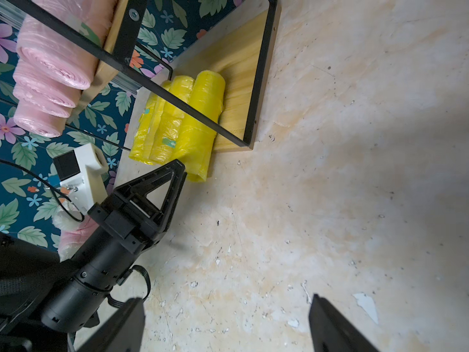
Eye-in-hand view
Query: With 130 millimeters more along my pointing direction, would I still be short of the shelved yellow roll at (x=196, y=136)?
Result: yes
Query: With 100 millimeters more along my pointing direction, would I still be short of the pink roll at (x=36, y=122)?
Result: yes
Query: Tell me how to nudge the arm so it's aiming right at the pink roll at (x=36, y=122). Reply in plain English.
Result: Relative to where the gripper currently aims, the pink roll at (x=36, y=122) lies 233 millimeters to the left and 36 millimeters up.
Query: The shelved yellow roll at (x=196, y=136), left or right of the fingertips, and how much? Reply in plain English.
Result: Measured sideways from the fingers, the position of the shelved yellow roll at (x=196, y=136) is 35 millimeters to the left.
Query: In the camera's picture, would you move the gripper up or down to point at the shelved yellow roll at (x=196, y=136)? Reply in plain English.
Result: Going by the hand-eye camera, the hand must shift toward the shelved yellow roll at (x=196, y=136) up.
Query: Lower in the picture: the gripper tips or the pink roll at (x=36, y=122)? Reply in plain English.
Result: The gripper tips are lower in the picture.
